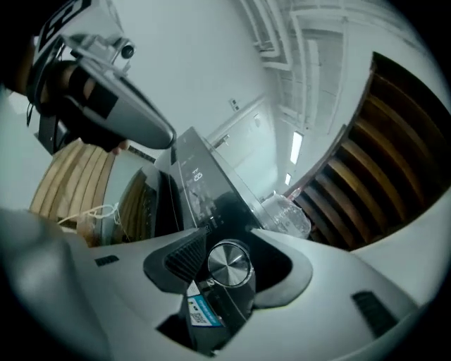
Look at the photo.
- nearer to lens (the silver dial located at column 231, row 266 / the surface at column 222, row 85): the silver dial located at column 231, row 266
- the surface at column 174, row 213 z distance from camera: 204 mm
- farther from lens, the surface at column 308, row 114 or the surface at column 234, row 256: the surface at column 308, row 114
